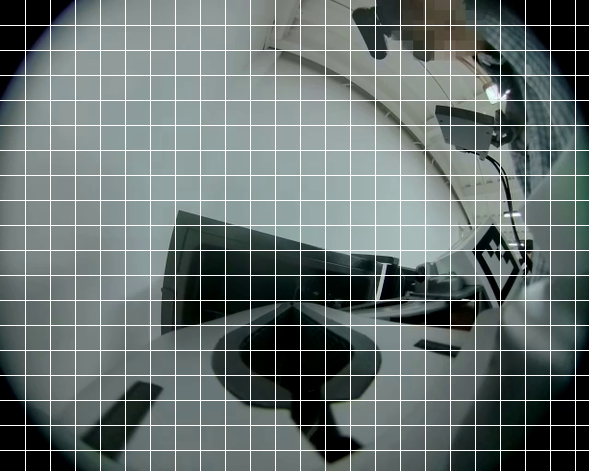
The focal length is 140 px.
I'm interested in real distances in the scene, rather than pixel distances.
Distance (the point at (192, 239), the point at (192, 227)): 0.6 inches
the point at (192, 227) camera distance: 5.7 inches
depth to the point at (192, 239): 5.7 inches
